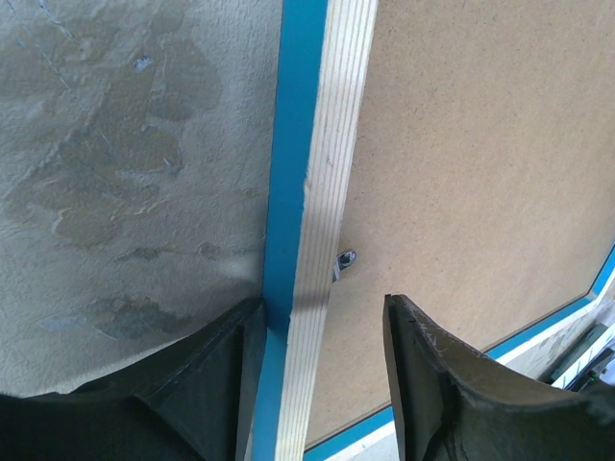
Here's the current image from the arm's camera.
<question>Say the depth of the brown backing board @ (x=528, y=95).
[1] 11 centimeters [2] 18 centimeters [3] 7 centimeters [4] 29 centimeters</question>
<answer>[2] 18 centimeters</answer>
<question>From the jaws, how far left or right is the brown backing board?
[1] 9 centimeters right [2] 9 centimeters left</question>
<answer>[1] 9 centimeters right</answer>
